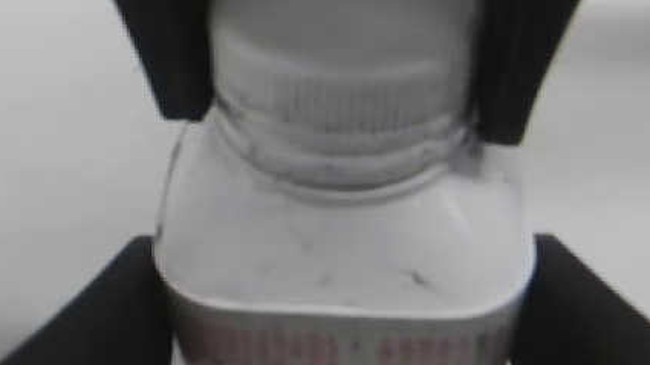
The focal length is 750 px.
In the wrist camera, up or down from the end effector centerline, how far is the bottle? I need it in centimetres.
up by 1.8 centimetres
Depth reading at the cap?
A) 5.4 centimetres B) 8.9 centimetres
B
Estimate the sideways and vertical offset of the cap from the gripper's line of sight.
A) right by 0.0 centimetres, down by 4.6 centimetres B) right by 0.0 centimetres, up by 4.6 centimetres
B
